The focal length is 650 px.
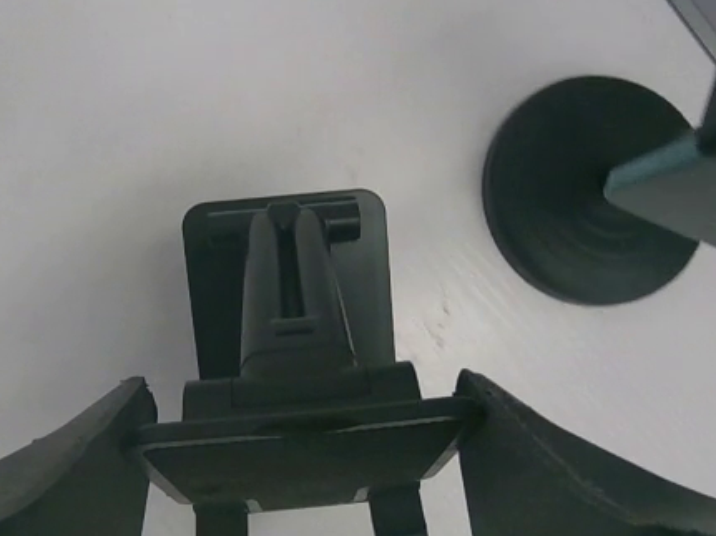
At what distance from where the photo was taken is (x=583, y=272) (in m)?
0.31

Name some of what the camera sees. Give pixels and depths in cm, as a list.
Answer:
- round-based holder (590, 213): 31.2 cm
- black folding stand (294, 304): 16.3 cm

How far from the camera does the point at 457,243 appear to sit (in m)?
0.31

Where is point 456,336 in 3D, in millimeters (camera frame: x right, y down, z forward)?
(46, 32, 308)

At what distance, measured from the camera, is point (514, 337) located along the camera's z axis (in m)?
0.31

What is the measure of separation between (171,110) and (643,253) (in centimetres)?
23.1

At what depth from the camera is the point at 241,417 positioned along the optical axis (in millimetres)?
116

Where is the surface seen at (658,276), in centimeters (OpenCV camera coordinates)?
(14.3, 0.4, 31.9)

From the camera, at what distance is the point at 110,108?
0.967 ft

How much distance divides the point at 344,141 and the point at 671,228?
15.1cm

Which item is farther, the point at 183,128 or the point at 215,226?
the point at 183,128

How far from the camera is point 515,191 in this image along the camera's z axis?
31.0 cm

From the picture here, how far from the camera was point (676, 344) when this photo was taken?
0.33 metres

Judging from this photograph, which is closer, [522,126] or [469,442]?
[469,442]

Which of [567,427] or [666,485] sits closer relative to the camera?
[666,485]

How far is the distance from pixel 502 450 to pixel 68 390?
22.6 centimetres

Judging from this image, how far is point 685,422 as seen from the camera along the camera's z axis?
32.1cm

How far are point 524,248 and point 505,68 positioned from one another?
0.09 m
